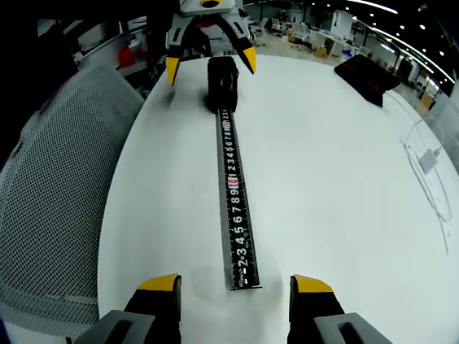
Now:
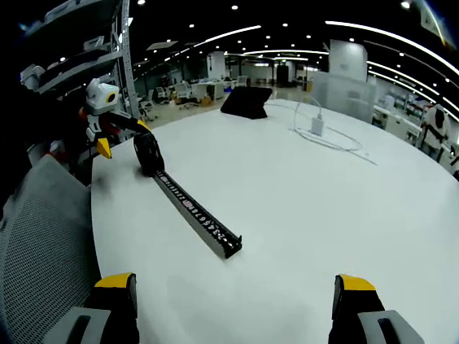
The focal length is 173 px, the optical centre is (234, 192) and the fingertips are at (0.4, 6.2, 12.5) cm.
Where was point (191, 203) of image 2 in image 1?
[237, 183]
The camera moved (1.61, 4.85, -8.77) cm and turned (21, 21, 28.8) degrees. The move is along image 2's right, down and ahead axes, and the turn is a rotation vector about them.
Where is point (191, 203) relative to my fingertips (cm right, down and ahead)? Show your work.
Same point in image 1: (237, 183)
Lens distortion: small
Corrected for the turn = (237, 183) rotated by (-21, -21, -28.8) degrees = (183, 265)
Disparity in y = 265 - 203 = 62 px
Pixels from centre = 265 - 192 = 73 px
Depth = (focal length * move down - pixels from centre * move ahead) / disparity = (173 * 4.85 - 73 * (-8.77)) / 62 = (839.05 - (-640.21)) / 62 = 1479.26 / 62 = 23.9 cm
Right of the camera: about -6.1 cm
Down from the camera: about 1.7 cm
From the fingertips = (right, down, depth) - fingertips = (-6.1, 1.7, 23.9) - (0.4, 6.2, 12.5) = (-6.5, -4.5, 11.4) cm
Between the fingers? no
